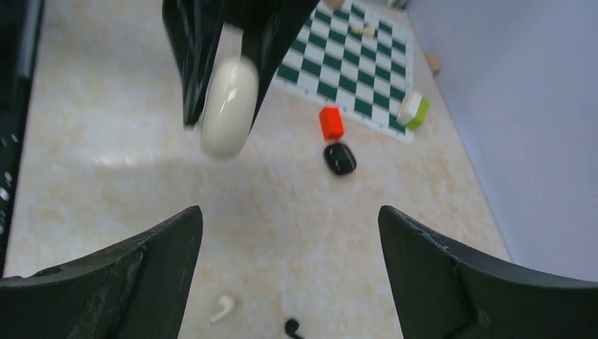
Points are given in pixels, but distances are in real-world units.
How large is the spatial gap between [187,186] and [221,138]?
24.8 cm

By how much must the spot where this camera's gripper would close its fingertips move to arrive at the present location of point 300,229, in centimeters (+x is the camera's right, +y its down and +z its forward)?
(0.6, 5.7, 26.1)

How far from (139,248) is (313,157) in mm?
384

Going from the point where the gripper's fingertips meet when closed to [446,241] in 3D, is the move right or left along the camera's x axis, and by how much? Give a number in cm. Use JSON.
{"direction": "right", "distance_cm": 5.2}

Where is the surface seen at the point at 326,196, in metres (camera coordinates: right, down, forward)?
(0.040, 0.036, 0.447)

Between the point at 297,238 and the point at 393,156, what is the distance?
0.24 metres

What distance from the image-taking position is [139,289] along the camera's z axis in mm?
87

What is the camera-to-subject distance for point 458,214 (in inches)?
21.25

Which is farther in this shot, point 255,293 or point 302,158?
point 302,158

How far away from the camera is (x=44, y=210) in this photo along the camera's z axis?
1.009ft

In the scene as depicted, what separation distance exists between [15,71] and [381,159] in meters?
0.50

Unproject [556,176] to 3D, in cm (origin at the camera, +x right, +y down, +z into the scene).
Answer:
(43.2, 0.8, 50.7)

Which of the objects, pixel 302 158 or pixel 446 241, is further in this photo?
pixel 302 158

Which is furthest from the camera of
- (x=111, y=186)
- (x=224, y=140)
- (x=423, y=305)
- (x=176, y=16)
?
(x=111, y=186)

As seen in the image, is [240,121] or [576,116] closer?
[240,121]

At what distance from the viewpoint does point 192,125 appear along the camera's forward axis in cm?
16.7

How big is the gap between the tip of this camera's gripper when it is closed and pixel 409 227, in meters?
0.06

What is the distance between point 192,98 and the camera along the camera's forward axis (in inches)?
6.30

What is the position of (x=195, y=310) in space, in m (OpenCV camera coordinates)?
(-0.111, 0.148, 0.324)

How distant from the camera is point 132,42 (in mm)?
425

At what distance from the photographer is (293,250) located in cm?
39.4

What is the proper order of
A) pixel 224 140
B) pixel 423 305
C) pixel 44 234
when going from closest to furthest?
pixel 423 305 < pixel 224 140 < pixel 44 234

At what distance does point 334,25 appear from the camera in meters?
0.62

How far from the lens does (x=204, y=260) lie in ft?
1.14

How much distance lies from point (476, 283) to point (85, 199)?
1.225 feet

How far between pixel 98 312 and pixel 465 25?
78.5 cm

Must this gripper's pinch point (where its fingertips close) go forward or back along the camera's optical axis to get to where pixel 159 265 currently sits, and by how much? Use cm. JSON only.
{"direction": "back", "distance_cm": 4.8}
